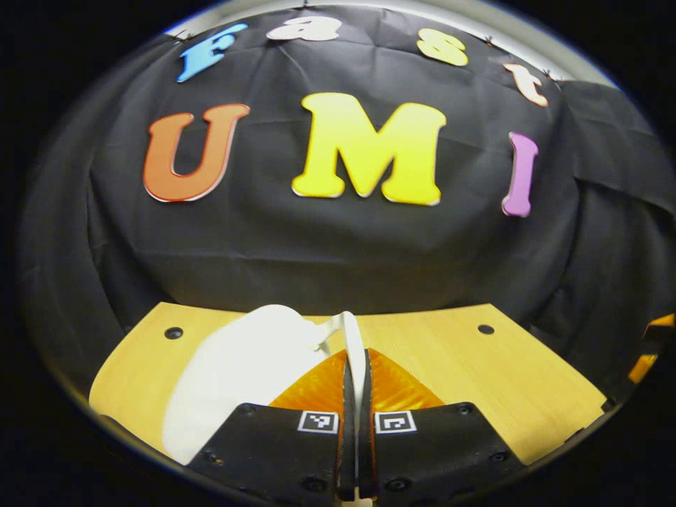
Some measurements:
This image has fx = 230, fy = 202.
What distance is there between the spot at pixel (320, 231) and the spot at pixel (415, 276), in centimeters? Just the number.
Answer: 27.5
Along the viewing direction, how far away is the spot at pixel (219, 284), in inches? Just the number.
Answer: 19.5
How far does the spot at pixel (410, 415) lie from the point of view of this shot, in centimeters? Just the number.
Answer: 5.7
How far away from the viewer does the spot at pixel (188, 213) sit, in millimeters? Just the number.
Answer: 433
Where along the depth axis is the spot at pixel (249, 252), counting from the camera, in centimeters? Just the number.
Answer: 48.1
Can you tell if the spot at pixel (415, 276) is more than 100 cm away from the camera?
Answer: No
